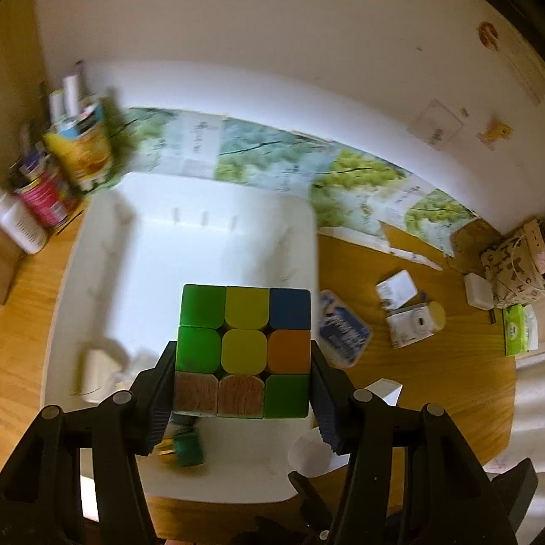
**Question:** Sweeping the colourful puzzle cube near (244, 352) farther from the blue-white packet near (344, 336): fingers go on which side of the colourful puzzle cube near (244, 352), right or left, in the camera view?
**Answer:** right

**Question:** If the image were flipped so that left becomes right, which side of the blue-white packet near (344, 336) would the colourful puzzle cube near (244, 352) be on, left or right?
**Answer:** right

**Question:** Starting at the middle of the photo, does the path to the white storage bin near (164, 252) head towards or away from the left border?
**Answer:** towards

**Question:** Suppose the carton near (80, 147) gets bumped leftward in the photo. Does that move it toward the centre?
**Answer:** no

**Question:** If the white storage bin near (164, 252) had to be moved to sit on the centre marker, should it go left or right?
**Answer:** right

